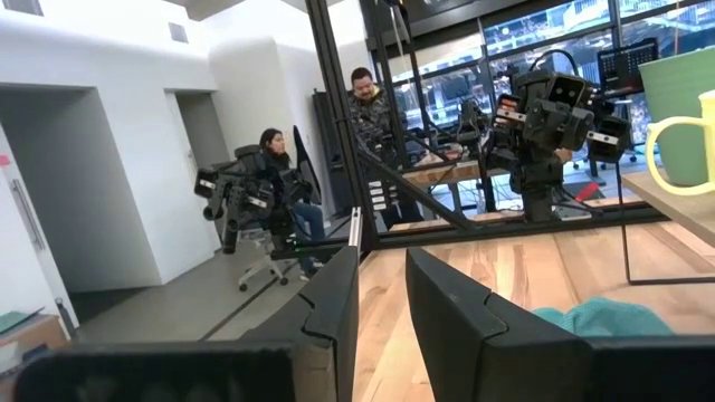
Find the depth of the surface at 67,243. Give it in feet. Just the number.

12.5

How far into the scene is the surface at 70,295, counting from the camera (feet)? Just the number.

13.1

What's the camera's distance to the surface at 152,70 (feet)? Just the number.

12.8

